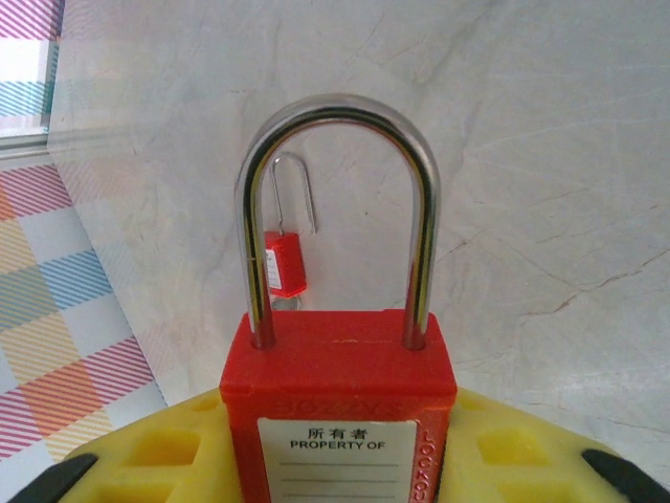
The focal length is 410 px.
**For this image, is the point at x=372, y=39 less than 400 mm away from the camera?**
Yep.

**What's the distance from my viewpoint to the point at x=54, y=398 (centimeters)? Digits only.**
63.7

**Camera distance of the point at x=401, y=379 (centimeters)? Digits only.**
7.0

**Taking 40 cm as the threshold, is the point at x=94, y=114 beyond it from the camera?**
Yep.

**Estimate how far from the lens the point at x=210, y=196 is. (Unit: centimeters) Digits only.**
37.1

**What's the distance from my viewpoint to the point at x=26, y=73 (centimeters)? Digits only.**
57.9

